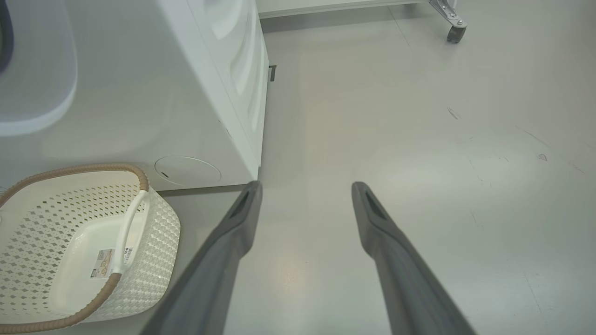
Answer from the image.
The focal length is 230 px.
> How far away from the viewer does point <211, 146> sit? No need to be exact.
about 33cm
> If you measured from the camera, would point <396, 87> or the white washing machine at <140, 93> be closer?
the white washing machine at <140, 93>
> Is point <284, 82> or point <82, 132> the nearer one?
point <82, 132>
